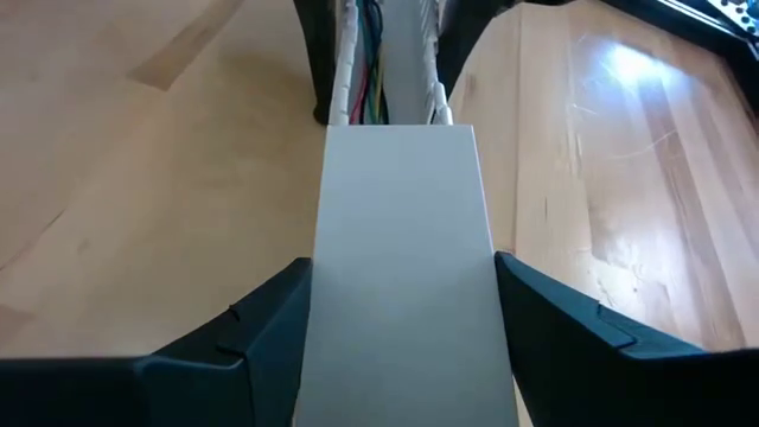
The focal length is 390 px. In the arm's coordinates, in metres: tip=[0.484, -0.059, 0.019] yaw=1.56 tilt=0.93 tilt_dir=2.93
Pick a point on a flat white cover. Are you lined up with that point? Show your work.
Flat white cover: at (401, 237)
Where the gripper would land if lowered straight down: (416, 280)
Gap right in the picture ≈ -0.008 m
Gap up in the picture ≈ 0.005 m
Picture right, in the arm's axes = (cos(yaw), sin(yaw)) = (cos(1.56), sin(1.56)) = (0.011, 1.000)
Picture up, in the arm's axes = (-sin(yaw), cos(yaw)) = (-1.000, 0.011)
Move = gap right × picture right + gap up × picture up = -0.008 × (0.011, 1.000) + 0.005 × (-1.000, 0.011) = (-0.005, -0.008) m
Goal = tip + move = (0.484, -0.059) + (-0.005, -0.008) = (0.479, -0.067) m
Distance to move = √((-0.005)² + (-0.008)²) = 0.009 m
Lined up (within 0.02 m)? 0.009 < 0.02, so yes
